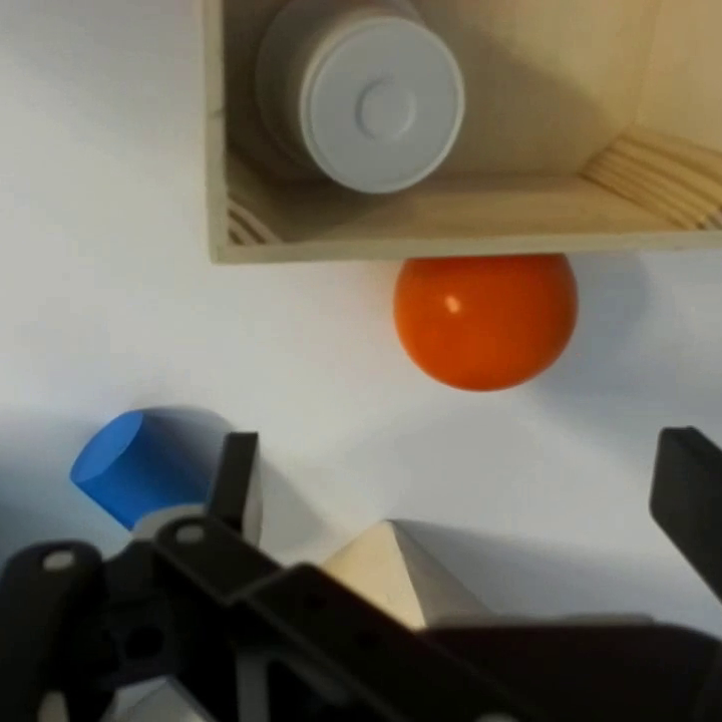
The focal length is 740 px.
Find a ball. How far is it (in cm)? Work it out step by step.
Pixel: (483, 326)
Edge pixels: (395, 327), (576, 320)
Span in pixels = sqrt((576 - 395)^2 + (327 - 320)^2) = 181 px
Real span ≈ 4.9 cm
Distance from the camera = focal length * real span / span in pixels = 740 * 4.9 / 181 = 20.0 cm
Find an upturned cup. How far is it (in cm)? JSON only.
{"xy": [385, 105], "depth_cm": 15.3}
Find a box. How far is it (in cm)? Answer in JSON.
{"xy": [530, 207], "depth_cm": 18.5}
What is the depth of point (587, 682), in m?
0.09
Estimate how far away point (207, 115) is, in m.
0.14
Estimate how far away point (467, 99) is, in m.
0.20
